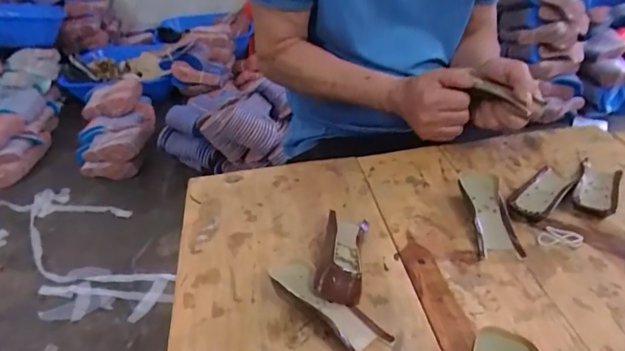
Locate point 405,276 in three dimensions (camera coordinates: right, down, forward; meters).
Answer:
(0.094, 0.102, 0.448)

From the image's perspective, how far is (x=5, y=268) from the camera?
58.25 inches

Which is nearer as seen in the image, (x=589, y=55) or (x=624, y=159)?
(x=624, y=159)

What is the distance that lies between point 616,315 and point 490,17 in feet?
1.993

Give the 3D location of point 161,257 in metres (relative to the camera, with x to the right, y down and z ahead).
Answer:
(-0.504, 0.275, 1.482)

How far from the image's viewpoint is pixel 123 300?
52.31 inches

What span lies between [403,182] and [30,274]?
4.527ft

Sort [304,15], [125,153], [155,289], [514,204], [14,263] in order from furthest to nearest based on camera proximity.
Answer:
1. [125,153]
2. [14,263]
3. [155,289]
4. [304,15]
5. [514,204]

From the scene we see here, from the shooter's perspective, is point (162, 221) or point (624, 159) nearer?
point (624, 159)

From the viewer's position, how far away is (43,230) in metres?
1.593

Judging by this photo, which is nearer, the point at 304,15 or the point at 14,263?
the point at 304,15

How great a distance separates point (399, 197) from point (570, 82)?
195.0cm

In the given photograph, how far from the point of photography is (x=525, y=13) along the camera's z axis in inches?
83.85

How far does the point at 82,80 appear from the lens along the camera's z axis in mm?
2106

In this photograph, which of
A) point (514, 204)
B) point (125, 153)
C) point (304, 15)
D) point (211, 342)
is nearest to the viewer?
point (211, 342)

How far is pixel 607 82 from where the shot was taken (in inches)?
83.36

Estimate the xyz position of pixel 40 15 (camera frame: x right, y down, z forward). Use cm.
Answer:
(-139.5, -81.9, 227.6)

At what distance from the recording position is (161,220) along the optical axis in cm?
163.6

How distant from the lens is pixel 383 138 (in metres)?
0.851

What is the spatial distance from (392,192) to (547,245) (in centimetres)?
18.7

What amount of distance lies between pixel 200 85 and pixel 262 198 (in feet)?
5.934

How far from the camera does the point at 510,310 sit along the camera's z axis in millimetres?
412

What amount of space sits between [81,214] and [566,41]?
223.3 centimetres
